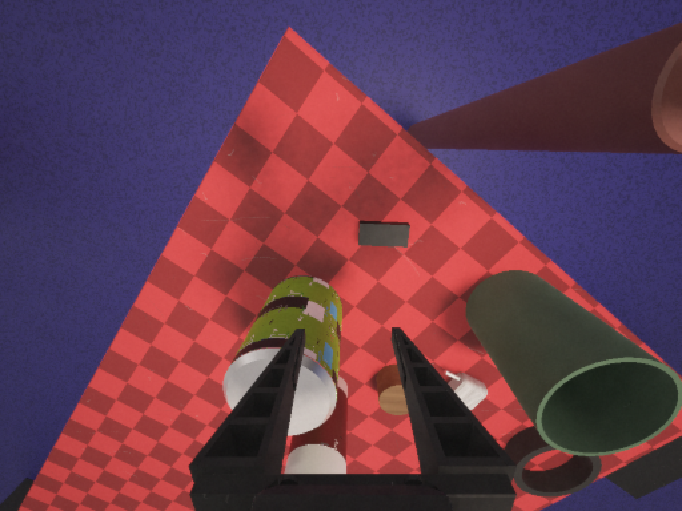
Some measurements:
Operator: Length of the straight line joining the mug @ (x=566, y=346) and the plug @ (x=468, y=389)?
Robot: About 5.7 inches
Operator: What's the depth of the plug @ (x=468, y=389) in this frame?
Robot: About 11.2 inches
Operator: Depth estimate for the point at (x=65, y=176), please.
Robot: About 46.6 inches
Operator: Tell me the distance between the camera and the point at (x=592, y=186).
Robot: About 43.6 inches
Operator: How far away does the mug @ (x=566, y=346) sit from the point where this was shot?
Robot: About 6.6 inches
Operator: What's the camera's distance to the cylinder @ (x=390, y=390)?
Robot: About 10.8 inches
